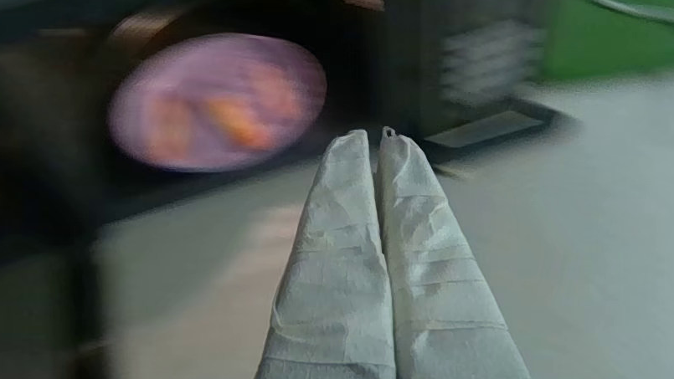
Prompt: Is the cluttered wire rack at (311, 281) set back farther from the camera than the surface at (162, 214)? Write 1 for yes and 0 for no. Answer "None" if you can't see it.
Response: None

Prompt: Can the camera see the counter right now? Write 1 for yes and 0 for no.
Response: 1

